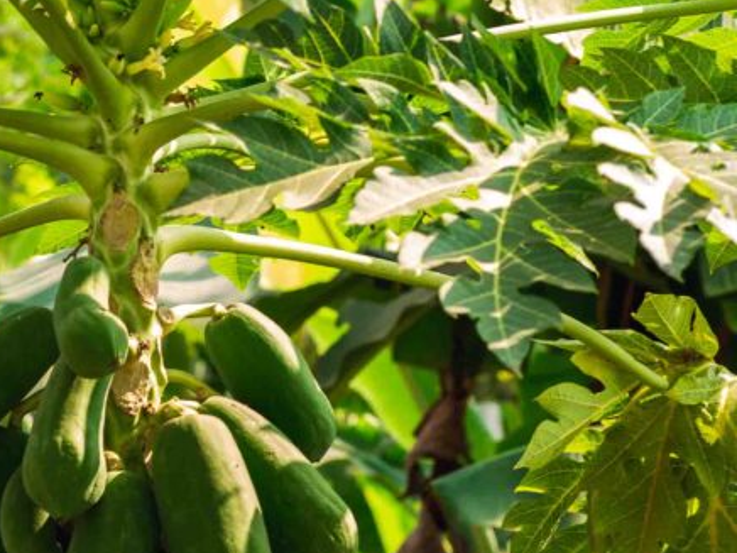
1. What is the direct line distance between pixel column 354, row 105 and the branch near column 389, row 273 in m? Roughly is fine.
0.2
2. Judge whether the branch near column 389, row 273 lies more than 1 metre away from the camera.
Yes.
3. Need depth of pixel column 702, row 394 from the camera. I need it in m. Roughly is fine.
2.7
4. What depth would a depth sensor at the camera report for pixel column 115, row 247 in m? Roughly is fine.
2.8
